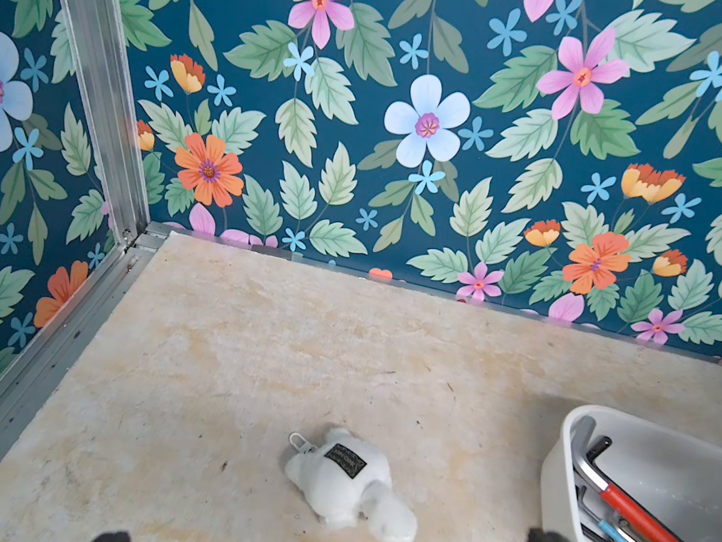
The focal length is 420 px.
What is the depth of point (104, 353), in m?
0.402
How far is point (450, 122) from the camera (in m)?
0.447
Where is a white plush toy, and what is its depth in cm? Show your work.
Pixel: (344, 483)
Edge pixels: (317, 515), (387, 460)
Span in pixels = sqrt((387 - 317)**2 + (515 - 460)**2) = 89 px
Real span ~ 6.4 cm
Depth = focal length * real span / span in pixels = 420 * 6.4 / 89 = 30.2 cm
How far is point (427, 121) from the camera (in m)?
0.448
